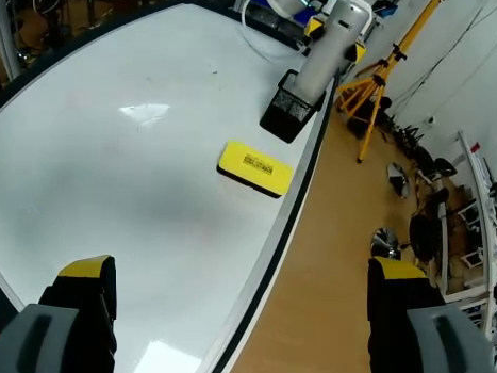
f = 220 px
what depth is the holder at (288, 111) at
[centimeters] About 36.9 cm
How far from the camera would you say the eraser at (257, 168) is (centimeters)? About 33.0 cm
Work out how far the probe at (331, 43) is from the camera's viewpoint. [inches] About 10.1 in
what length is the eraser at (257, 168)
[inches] About 4.4 in
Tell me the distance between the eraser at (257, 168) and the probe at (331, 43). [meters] About 0.211 m
